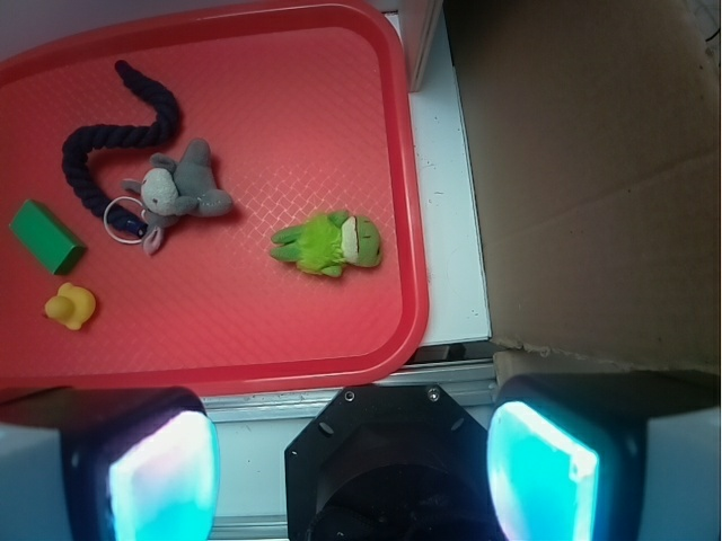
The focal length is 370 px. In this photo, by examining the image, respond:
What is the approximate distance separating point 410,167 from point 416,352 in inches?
5.56

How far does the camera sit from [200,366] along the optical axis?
0.925ft

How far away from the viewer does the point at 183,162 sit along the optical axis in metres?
0.264

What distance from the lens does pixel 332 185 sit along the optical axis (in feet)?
0.955

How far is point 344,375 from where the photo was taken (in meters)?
0.273

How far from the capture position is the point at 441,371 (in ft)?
0.923

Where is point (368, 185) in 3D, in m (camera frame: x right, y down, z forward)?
(0.020, -0.071, 0.291)

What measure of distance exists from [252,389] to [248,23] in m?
0.293

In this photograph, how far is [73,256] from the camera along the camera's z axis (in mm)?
280

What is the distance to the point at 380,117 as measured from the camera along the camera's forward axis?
0.296 meters

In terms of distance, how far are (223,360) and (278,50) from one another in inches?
10.01

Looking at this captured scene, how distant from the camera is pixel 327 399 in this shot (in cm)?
27.8

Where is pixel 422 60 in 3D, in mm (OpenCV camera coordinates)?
(57, -154, 259)

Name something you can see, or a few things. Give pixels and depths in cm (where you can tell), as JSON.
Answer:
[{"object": "green frog plush", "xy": [329, 242], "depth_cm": 25.8}, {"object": "cardboard", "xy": [587, 179]}]

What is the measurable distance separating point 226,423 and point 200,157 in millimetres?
200
